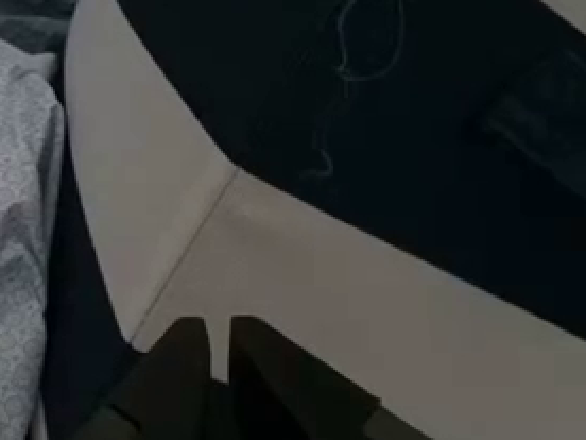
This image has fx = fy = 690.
Give me the range from the camera to point (22, 192). -> 24.7 cm
what is distance of point (347, 334) to the camera -> 21.4 cm
What is the direct line distance between point (432, 175) and point (56, 285)? -> 14.7 cm
Point (9, 177) vs point (432, 175): how much deeper into the scene is the first? -> 6.9 cm
What distance separates point (432, 154) from the camera? -> 17.5 cm
What depth does the camera see point (257, 277) at? -> 19.4 cm
